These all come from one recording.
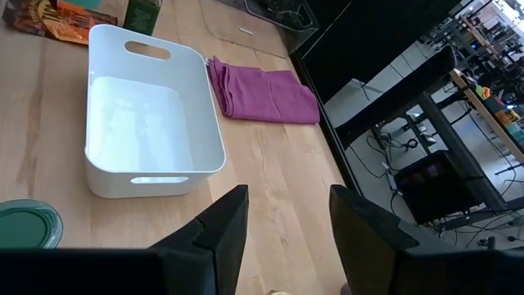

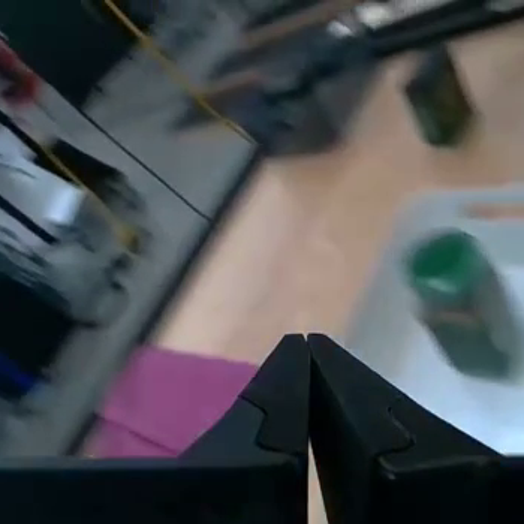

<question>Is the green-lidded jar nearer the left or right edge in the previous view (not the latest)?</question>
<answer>Left</answer>
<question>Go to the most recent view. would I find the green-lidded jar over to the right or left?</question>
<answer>Right</answer>
